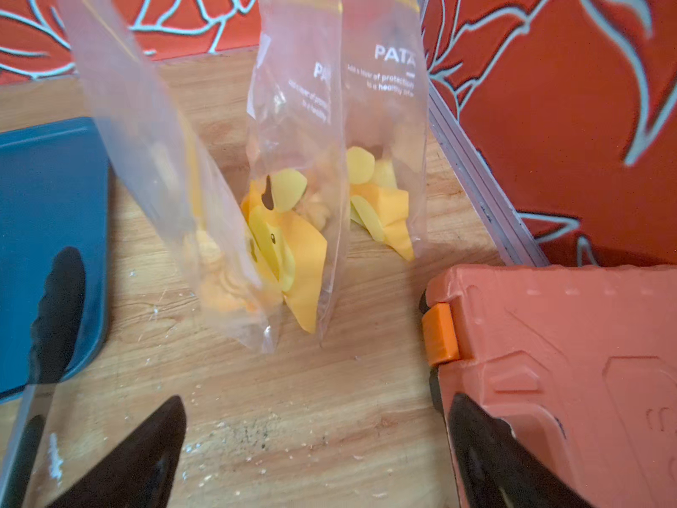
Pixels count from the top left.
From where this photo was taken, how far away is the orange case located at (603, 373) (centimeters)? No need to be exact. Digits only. 18
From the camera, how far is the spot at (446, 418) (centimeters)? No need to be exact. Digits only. 18
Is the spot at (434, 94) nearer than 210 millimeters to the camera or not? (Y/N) N
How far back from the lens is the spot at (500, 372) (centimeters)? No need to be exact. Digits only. 18
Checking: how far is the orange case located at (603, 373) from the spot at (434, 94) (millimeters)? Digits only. 386
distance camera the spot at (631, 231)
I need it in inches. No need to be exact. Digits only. 10
